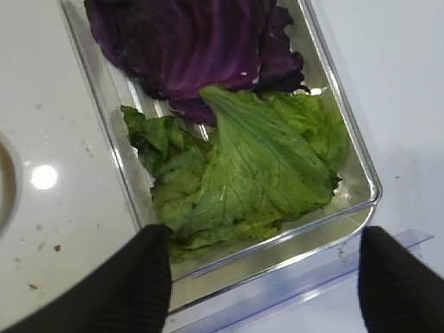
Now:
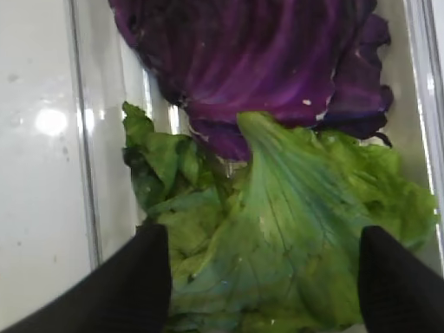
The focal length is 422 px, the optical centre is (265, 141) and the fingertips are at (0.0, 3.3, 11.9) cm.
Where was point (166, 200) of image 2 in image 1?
[166, 163]
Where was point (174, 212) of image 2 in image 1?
[173, 171]
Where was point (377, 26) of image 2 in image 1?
[281, 13]
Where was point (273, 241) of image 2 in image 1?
[243, 170]
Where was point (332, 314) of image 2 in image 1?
[294, 208]
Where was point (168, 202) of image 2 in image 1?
[168, 164]
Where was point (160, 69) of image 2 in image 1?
[141, 75]
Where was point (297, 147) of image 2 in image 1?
[243, 103]
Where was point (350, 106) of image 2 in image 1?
[275, 70]
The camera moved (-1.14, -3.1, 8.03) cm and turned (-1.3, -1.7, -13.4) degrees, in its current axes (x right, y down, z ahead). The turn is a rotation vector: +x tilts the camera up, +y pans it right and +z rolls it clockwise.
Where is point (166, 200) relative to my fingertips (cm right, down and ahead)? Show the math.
Same point in image 1: (166, 163)
Lens distortion: small
Without the rotation = (166, 163) rotated by (1.3, 1.7, 13.4) degrees = (178, 131)
Shift in y = 131 - 200 = -69 px
Pixels from centre = 131 - 141 = -10 px
Depth = (focal length · move down - pixels from centre · move ahead) / shift = (422 · (-3.1) - (-10) · 8.03) / (-69) = (-1308.2 - (-80.3)) / (-69) = -1227.9 / (-69) = 17.8 cm
Right of the camera = (x - centre x) · depth / focal length = (166 - 265) · 17.8 / 422 = -4.2 cm
Down from the camera = (y - centre y) · depth / focal length = (200 - 141) · 17.8 / 422 = 2.5 cm
From the fingertips = (right, down, depth) - fingertips = (-4.2, 2.5, 17.8) - (0.0, 3.3, 11.9) = (-4.2, -0.8, 5.9) cm
Between the fingers? no
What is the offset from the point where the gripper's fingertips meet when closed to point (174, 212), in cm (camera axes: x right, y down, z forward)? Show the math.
Same point in image 1: (173, 171)
Lens distortion: small
Without the rotation = (173, 171) rotated by (1.3, 1.7, 13.4) degrees = (183, 141)
Shift in y = 141 - 212 = -71 px
Pixels from centre = 141 - 141 = 0 px
Depth = (focal length · move down - pixels from centre · move ahead) / shift = (422 · (-3.1) - 0 · 8.03) / (-71) = (-1308.2 - 0) / (-71) = -1308.2 / (-71) = 18.4 cm
Right of the camera = (x - centre x) · depth / focal length = (174 - 265) · 18.4 / 422 = -4.0 cm
Down from the camera = (y - centre y) · depth / focal length = (212 - 141) · 18.4 / 422 = 3.1 cm
From the fingertips = (right, down, depth) - fingertips = (-4.0, 3.1, 18.4) - (0.0, 3.3, 11.9) = (-4.0, -0.2, 6.5) cm
Between the fingers? no
